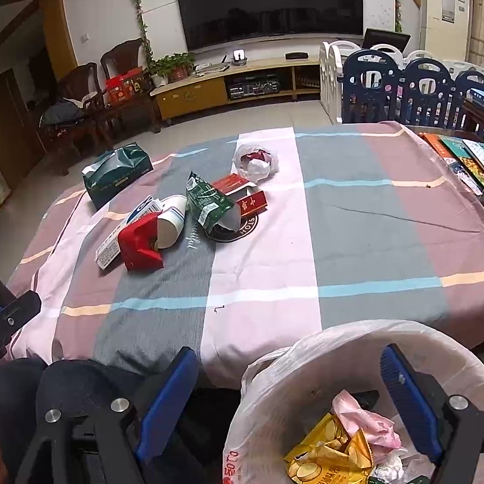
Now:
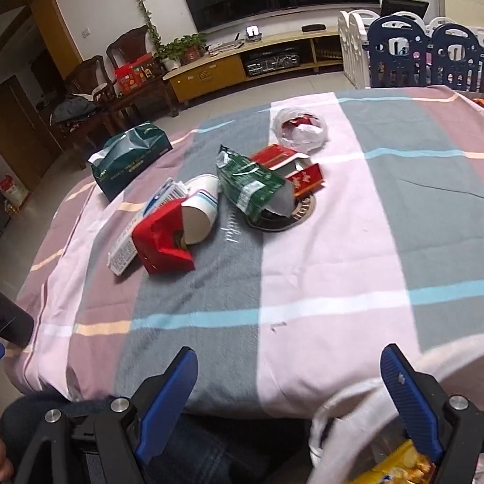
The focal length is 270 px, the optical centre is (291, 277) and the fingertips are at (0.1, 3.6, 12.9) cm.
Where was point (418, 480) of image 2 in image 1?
[335, 446]
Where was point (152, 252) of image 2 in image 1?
[132, 252]
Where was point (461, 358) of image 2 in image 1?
[349, 336]
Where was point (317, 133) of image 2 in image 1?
[264, 167]
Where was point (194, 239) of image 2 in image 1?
[164, 245]
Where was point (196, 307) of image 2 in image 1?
[162, 294]
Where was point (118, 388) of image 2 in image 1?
[96, 355]
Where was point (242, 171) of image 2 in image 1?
[204, 195]
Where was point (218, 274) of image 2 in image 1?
[180, 271]
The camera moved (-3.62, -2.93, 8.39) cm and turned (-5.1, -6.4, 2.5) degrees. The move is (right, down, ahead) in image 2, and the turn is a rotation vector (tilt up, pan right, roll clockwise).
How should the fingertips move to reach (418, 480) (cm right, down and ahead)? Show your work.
In image 1: (335, 446)
Lens distortion: too large to triangulate
Depth ≈ 19.0 cm
Right of the camera ≈ 12.7 cm
Down from the camera ≈ 20.4 cm
Offset = (right, down, depth) - fingertips = (12.7, 20.4, 19.0) - (0.1, 3.6, 12.9) = (12.6, 16.8, 6.1) cm
Between the fingers? no
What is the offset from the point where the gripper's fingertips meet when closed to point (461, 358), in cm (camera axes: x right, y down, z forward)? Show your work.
In image 1: (349, 336)
Lens distortion: too large to triangulate
Depth ≈ 16.5 cm
Right of the camera ≈ 12.7 cm
Down from the camera ≈ 6.0 cm
Offset = (right, down, depth) - fingertips = (12.7, 6.0, 16.5) - (0.1, 3.6, 12.9) = (12.6, 2.4, 3.6) cm
Between the fingers? no
